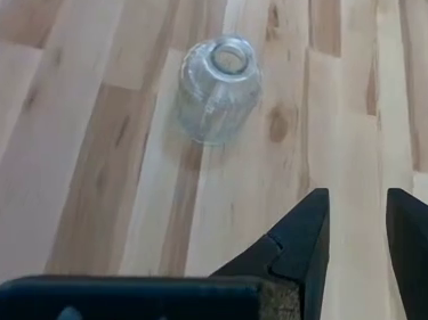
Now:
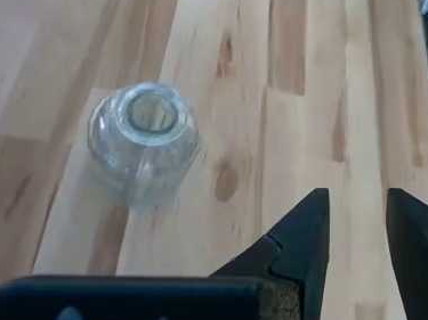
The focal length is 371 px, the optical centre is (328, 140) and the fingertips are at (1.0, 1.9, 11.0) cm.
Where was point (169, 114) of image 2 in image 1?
[241, 59]
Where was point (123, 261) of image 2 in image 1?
[202, 186]
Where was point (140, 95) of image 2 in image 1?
[221, 42]
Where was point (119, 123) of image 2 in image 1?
[206, 65]
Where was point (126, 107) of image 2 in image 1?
[210, 51]
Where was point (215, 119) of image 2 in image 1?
[266, 75]
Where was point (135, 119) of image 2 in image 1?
[217, 61]
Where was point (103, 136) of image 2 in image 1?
[193, 76]
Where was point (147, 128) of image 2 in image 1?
[226, 69]
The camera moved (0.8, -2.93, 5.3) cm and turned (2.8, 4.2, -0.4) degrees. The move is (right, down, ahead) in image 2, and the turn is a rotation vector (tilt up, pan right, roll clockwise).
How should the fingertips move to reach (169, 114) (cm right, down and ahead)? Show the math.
Same point in image 1: (241, 59)
Lens distortion: small
Corrected for the turn = (241, 59) rotated by (-2.8, -4.2, 0.4) degrees = (213, 76)
Parallax in x = 213 - 169 = 44 px
Pixels from centre = 213 - 328 = -115 px
Depth = (focal length * move right - pixels from centre * move ahead) / parallax = (371 * 0.8 - (-115) * 5.3) / 44 = (296.8 - (-609.5)) / 44 = 906.3 / 44 = 20.6 cm
Right of the camera = (x - centre x) * depth / focal length = (169 - 328) * 20.6 / 371 = -8.8 cm
Down from the camera = (y - centre y) * depth / focal length = (114 - 140) * 20.6 / 371 = -1.4 cm
From the fingertips = (right, down, depth) - fingertips = (-8.8, -1.4, 20.6) - (1.0, 1.9, 11.0) = (-9.8, -3.3, 9.6) cm
Is that point where the fingertips would close? no
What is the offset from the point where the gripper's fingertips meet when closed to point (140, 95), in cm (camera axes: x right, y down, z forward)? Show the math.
Same point in image 1: (221, 42)
Lens distortion: small
Corrected for the turn = (221, 42) rotated by (-2.8, -4.2, 0.4) degrees = (193, 58)
Parallax in x = 193 - 140 = 53 px
Pixels from centre = 193 - 328 = -135 px
Depth = (focal length * move right - pixels from centre * move ahead) / parallax = (371 * 0.8 - (-135) * 5.3) / 53 = (296.8 - (-715.5)) / 53 = 1012.3 / 53 = 19.1 cm
Right of the camera = (x - centre x) * depth / focal length = (140 - 328) * 19.1 / 371 = -9.7 cm
Down from the camera = (y - centre y) * depth / focal length = (95 - 140) * 19.1 / 371 = -2.3 cm
From the fingertips = (right, down, depth) - fingertips = (-9.7, -2.3, 19.1) - (1.0, 1.9, 11.0) = (-10.7, -4.2, 8.1) cm
Is that point where the fingertips would close? no
